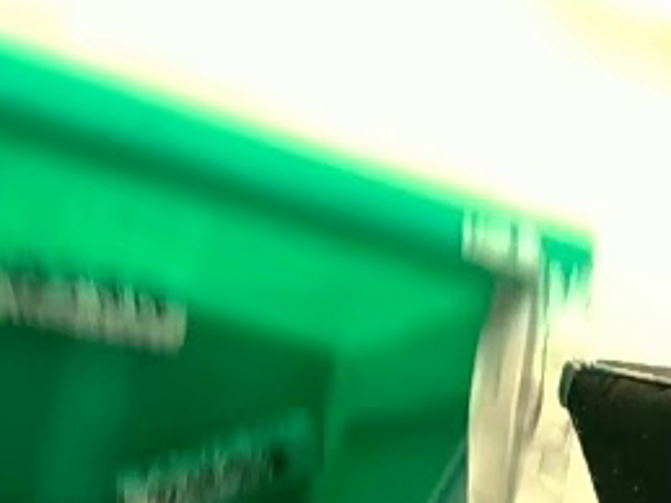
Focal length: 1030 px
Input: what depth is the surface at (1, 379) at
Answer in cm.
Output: About 20.5 cm from the camera.
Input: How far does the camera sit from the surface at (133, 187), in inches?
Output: It's about 6.5 in away.
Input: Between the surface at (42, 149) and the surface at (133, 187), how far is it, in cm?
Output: approx 1.7 cm
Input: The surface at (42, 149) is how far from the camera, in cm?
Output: 15.4 cm.
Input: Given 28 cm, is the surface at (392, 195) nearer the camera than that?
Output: yes
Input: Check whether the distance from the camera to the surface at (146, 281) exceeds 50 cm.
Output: no
